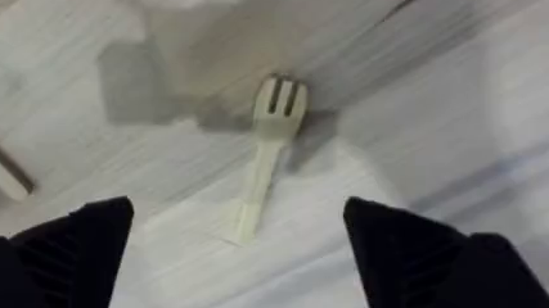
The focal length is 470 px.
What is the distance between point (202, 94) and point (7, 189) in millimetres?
132

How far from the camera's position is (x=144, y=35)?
22.7 cm

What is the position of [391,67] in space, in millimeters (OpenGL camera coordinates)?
(58, 43, -244)

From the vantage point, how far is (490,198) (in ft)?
0.954

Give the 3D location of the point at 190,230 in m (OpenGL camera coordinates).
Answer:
(-0.053, -0.048, -0.293)

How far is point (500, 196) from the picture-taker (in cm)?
29.0

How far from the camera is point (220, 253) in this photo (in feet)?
1.000

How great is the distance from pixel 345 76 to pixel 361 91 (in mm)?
13

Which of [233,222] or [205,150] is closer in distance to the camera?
[205,150]

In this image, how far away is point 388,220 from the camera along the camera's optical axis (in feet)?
0.538

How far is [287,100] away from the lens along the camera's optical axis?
0.808 ft

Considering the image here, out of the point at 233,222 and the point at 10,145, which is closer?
the point at 10,145

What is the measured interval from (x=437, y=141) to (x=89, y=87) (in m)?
0.190

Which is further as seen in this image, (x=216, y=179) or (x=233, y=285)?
(x=233, y=285)

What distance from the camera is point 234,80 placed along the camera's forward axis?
242 millimetres

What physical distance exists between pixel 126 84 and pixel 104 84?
0.037 ft

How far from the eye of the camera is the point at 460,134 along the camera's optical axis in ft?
0.872

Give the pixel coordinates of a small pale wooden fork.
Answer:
(261, 163)
